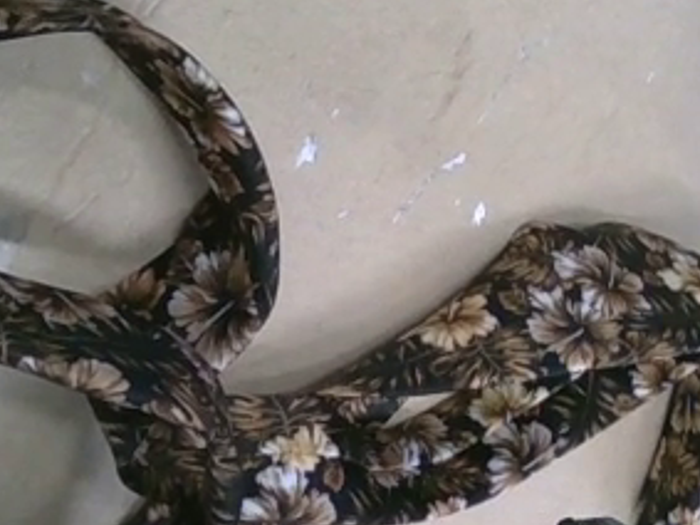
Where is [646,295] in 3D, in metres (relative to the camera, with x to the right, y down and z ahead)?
(0.093, 0.011, 0.336)

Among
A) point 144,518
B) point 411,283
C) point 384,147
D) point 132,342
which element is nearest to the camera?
point 132,342

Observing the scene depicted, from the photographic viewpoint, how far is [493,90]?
31.2 cm

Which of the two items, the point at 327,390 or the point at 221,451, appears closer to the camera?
the point at 221,451

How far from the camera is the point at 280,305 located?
287 mm

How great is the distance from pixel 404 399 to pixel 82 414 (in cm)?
9.1

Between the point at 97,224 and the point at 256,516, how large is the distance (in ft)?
0.263

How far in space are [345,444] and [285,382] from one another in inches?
1.02

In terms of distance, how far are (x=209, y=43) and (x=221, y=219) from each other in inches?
1.58

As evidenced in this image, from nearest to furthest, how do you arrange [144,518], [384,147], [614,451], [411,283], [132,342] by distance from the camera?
[132,342] → [144,518] → [384,147] → [411,283] → [614,451]

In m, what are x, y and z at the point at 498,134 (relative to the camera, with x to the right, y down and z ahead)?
(0.043, -0.037, 0.319)

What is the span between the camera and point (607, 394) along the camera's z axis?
33.2cm

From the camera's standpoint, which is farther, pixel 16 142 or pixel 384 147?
pixel 384 147

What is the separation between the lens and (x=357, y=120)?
0.932 feet

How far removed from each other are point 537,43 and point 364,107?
0.065 m

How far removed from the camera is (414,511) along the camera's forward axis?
30.5cm

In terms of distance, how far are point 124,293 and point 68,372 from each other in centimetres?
5.1

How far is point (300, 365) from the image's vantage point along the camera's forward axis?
29.9 cm

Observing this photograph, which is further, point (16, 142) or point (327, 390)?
point (327, 390)

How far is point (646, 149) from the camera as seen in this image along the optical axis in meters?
0.368

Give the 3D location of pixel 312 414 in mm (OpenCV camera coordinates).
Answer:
(-10, 40, 280)

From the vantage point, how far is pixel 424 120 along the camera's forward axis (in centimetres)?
29.9

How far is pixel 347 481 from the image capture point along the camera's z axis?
0.286 m
